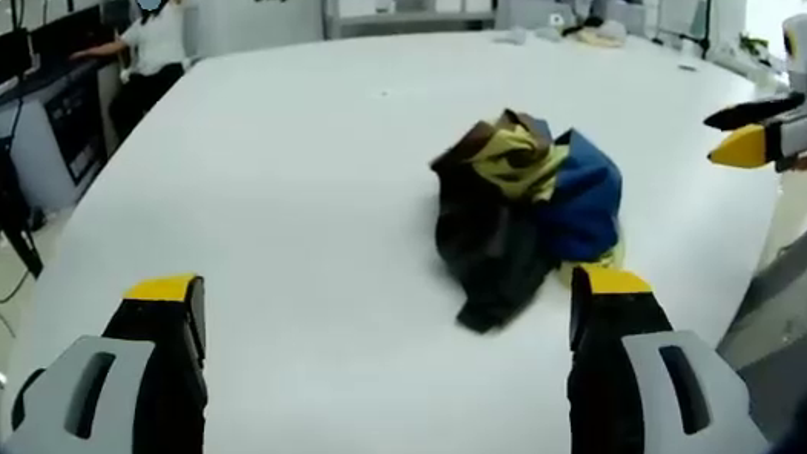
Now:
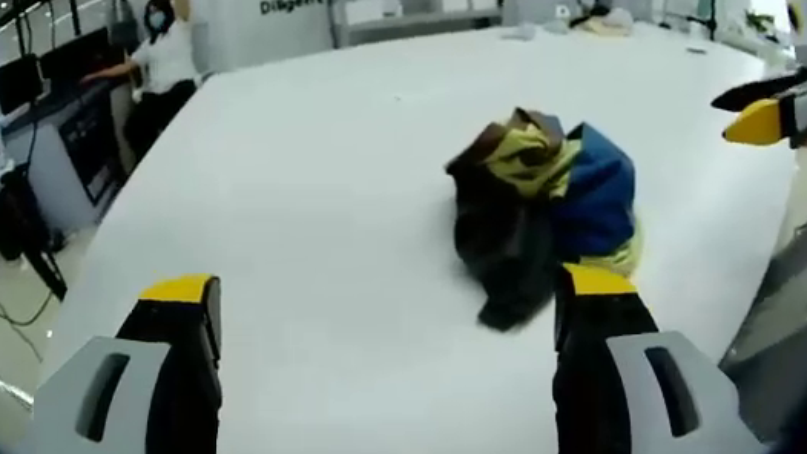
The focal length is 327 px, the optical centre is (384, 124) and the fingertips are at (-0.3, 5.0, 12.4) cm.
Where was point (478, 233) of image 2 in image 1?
[460, 232]
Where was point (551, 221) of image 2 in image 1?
[535, 224]
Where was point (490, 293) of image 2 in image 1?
[469, 294]
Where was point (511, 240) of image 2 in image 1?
[493, 240]
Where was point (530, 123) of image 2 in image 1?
[518, 125]
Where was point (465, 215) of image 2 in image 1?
[447, 214]
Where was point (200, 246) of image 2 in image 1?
[180, 231]
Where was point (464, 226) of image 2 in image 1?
[445, 224]
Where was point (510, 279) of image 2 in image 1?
[490, 280]
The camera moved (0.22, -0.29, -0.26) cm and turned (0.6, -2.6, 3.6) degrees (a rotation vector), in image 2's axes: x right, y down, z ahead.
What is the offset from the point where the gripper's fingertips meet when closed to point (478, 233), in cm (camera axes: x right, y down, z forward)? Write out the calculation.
Same point in image 1: (460, 232)
Lens distortion: small
Without the rotation = (460, 232) rotated by (-0.6, 2.6, -3.6) degrees = (483, 232)
Parallax in x = 483 - 478 = 5 px, too small to triangulate
Depth by eye ~ 22.8 cm
Right of the camera ~ 7.0 cm
Down from the camera ~ 8.2 cm
From the fingertips = (right, down, depth) - fingertips = (7.0, 8.2, 22.8) - (-0.3, 5.0, 12.4) = (7.3, 3.2, 10.4) cm
Is that point where the fingertips would close? no
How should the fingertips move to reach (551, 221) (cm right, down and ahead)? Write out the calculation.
Same point in image 1: (535, 224)
Lens distortion: too large to triangulate
Depth by eye ~ 22.7 cm
Right of the camera ~ 13.3 cm
Down from the camera ~ 7.7 cm
From the fingertips = (right, down, depth) - fingertips = (13.3, 7.7, 22.7) - (-0.3, 5.0, 12.4) = (13.6, 2.7, 10.3) cm
Is that point where the fingertips would close? no
